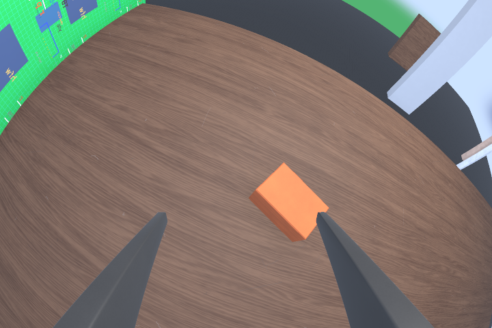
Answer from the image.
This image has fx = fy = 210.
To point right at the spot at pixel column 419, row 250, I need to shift 338 mm to the right and 177 mm down.
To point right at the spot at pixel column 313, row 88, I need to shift 139 mm to the right and 77 mm up.
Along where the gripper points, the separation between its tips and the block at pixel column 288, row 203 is 84 mm.
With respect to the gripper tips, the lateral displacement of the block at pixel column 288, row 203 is 52 mm to the right.
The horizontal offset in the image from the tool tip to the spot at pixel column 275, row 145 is 48 mm to the right.
